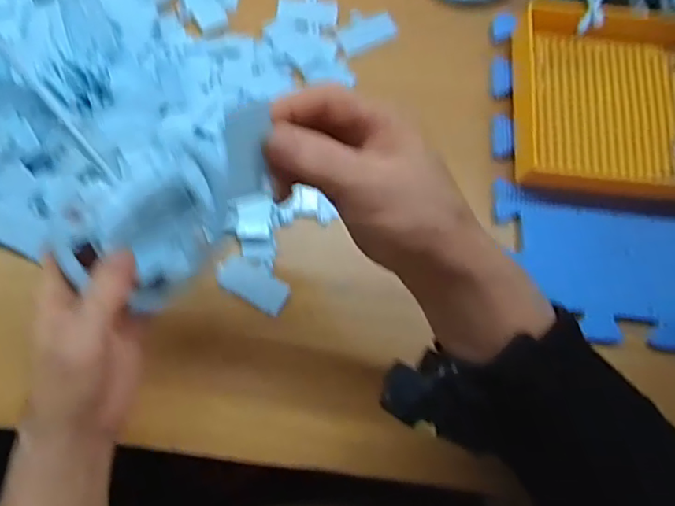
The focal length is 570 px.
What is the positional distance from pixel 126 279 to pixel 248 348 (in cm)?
14.7

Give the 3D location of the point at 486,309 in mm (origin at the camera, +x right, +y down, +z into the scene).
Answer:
(72, 29, 312)

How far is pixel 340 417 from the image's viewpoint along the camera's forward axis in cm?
41.1

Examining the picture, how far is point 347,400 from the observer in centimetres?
41.5

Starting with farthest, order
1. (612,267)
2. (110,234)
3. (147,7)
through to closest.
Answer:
1. (612,267)
2. (147,7)
3. (110,234)

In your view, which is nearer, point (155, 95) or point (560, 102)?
point (155, 95)

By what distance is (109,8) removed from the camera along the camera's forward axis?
0.43 m

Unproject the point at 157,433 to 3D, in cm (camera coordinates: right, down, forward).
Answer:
(-12.5, 12.5, 37.4)

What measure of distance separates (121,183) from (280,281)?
172 millimetres

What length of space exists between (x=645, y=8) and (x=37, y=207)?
539 millimetres

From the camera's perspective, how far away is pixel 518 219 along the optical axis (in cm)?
48.8

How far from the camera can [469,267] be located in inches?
11.73

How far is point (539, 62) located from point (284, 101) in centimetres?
32.0

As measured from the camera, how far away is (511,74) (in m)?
0.52

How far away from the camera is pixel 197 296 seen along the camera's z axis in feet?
1.35

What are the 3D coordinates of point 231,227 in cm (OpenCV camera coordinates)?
(-8.3, -2.0, 42.7)

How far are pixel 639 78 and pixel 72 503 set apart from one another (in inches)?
21.39

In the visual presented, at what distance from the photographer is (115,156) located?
0.40 meters

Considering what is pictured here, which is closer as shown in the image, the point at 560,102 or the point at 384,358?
the point at 384,358

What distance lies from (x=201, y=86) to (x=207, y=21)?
69 millimetres

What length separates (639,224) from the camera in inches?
19.37

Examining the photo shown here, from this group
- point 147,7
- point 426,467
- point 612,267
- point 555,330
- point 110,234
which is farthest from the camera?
point 612,267

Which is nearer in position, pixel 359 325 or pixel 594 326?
pixel 359 325
